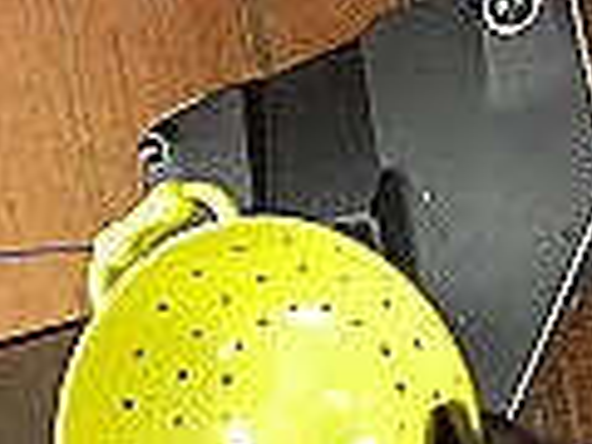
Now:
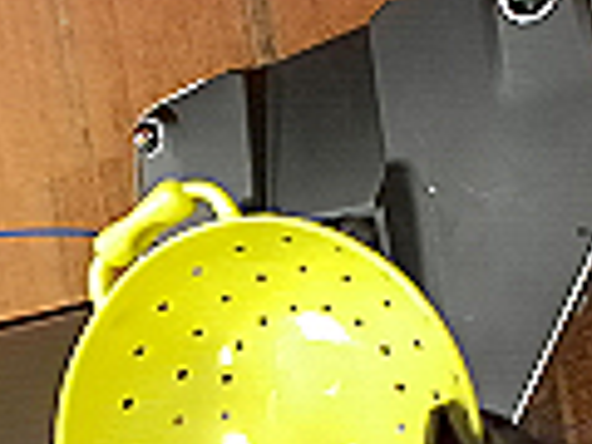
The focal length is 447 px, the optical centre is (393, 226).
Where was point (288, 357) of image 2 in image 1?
moved
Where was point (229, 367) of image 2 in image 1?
moved
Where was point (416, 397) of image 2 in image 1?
moved
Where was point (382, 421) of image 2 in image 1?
moved
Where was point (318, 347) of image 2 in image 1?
moved
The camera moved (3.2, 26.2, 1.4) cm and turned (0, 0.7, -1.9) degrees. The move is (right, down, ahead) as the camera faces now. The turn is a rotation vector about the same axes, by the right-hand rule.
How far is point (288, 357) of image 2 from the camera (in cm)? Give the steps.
Match in image 1: it moved, so can't triangulate
Depth by eye ~ 14.5 cm
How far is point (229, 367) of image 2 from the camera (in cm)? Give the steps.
Match in image 1: it moved, so can't triangulate
Depth by eye ~ 14.2 cm
